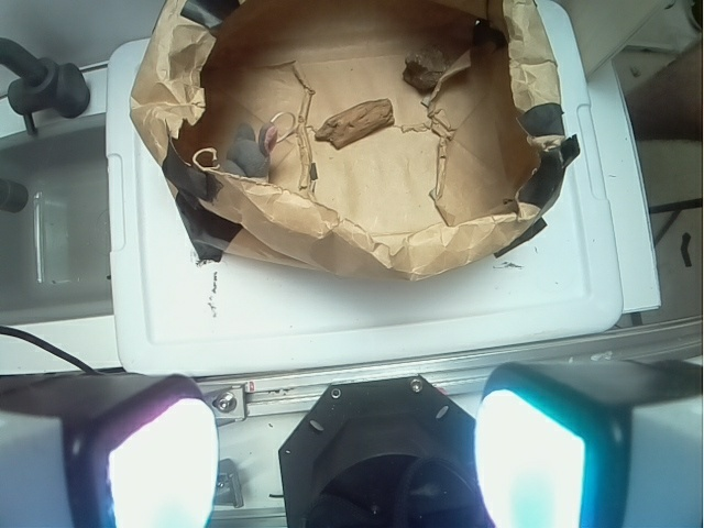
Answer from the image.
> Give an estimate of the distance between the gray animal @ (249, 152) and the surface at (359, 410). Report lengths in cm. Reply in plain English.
The distance from the gray animal @ (249, 152) to the surface at (359, 410) is 20.0 cm.
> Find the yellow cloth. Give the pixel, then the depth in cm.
I can't see the yellow cloth here.
